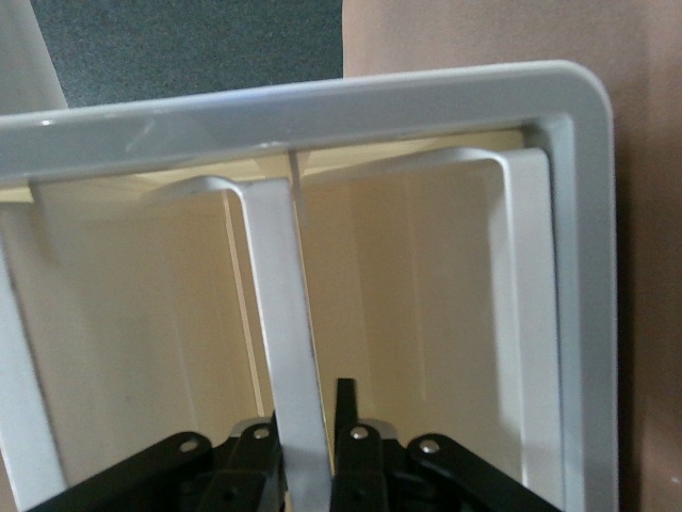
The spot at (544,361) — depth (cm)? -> 11.5 cm.
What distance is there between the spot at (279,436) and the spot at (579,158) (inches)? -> 4.0 in.
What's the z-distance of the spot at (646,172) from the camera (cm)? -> 10.4 cm.
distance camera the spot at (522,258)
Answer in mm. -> 110 mm.
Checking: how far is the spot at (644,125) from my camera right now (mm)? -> 103 mm.
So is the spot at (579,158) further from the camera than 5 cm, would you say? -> Yes.
